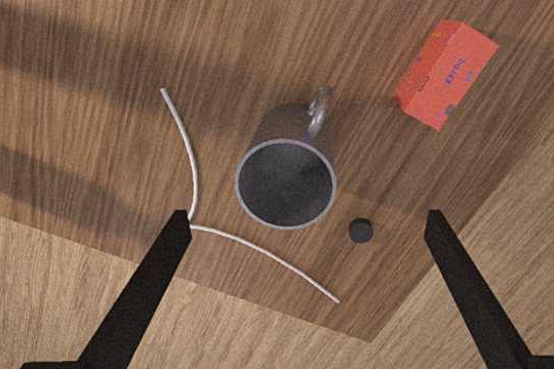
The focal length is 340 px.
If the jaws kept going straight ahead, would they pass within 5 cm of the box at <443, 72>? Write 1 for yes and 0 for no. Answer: 0
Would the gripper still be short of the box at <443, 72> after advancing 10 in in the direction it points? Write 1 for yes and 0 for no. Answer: 0
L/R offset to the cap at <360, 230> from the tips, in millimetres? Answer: right 60 mm
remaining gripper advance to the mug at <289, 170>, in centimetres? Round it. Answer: 22 cm
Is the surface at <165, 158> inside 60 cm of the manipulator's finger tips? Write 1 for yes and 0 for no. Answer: 1
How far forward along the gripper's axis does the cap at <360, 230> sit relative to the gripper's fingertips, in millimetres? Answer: 208 mm
